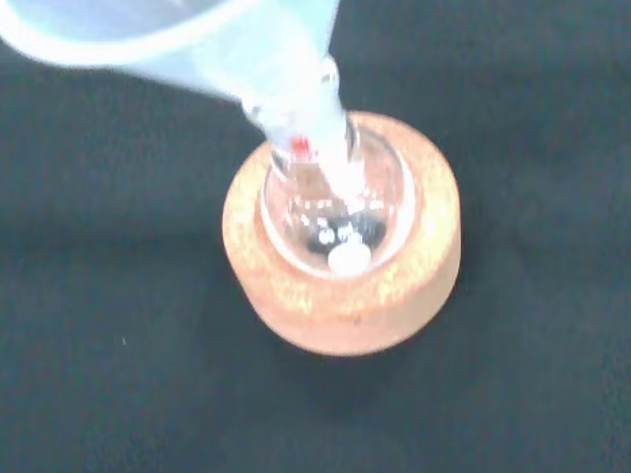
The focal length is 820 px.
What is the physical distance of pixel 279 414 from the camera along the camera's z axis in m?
0.269

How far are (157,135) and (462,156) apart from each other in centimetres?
12.2

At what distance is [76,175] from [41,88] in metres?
0.051

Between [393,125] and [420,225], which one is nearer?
[420,225]

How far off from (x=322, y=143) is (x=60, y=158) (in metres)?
0.150

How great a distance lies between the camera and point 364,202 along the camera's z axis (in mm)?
252

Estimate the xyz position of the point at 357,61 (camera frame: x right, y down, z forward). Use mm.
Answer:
(17, -72, 337)

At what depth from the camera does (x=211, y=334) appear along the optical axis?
286 mm

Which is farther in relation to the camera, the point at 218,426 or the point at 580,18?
the point at 580,18

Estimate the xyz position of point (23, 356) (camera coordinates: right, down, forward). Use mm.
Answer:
(-101, 42, 293)

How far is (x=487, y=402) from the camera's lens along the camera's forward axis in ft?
0.853

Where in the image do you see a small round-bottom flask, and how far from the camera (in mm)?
[330,212], 251 mm

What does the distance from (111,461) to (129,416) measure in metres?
0.015

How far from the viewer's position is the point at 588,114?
308 mm

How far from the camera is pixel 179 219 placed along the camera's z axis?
0.312m

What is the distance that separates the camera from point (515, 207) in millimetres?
293

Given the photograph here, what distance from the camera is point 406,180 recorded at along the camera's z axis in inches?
10.28

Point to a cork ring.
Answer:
(341, 304)

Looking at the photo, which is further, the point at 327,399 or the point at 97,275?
the point at 97,275
